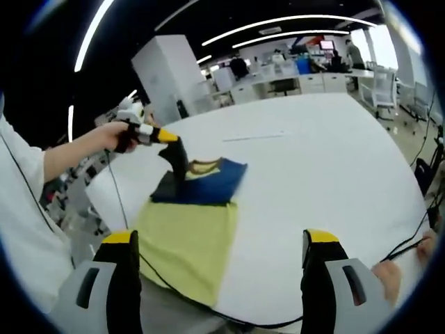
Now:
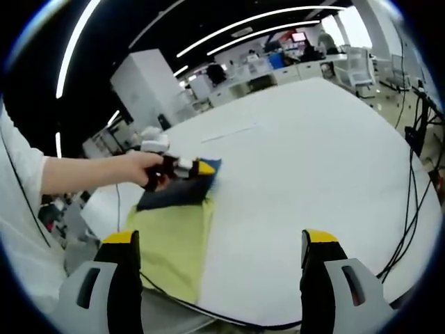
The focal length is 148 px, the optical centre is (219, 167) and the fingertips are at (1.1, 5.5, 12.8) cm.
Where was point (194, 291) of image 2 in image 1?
[214, 294]
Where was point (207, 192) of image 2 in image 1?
[232, 196]
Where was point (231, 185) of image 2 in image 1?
[254, 189]
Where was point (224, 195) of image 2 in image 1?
[248, 200]
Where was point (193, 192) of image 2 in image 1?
[216, 193]
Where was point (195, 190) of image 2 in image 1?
[218, 191]
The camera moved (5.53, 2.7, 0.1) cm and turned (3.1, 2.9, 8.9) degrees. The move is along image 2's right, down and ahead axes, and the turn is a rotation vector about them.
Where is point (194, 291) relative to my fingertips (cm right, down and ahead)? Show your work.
Match in image 1: (214, 294)
Lens distortion: too large to triangulate
Depth ≈ 17.5 cm
Right of the camera ≈ -4.1 cm
Down from the camera ≈ 20.2 cm
Offset = (right, down, depth) - fingertips = (-4.1, 20.2, 17.5) - (1.1, 5.5, 12.8) = (-5.2, 14.7, 4.7) cm
Between the fingers? no
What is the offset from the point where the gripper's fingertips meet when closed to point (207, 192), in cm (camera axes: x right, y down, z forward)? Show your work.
Match in image 1: (232, 196)
Lens distortion: small
Corrected for the turn = (232, 196) rotated by (-3.1, -2.9, -8.9) degrees = (230, 202)
Disparity in x = 230 - 207 = 23 px
Pixels from centre = 230 - 219 = 11 px
Depth = (focal length × move right - pixels from centre × move ahead) / disparity = (148 × 5.53 - 11 × 0.1) / 23 = (818.44 - 1.1) / 23 = 817.34 / 23 = 35.5 cm
Right of the camera ≈ -3.0 cm
Down from the camera ≈ 6.1 cm
Offset = (right, down, depth) - fingertips = (-3.0, 6.1, 35.5) - (1.1, 5.5, 12.8) = (-4.1, 0.6, 22.7) cm
Between the fingers? no
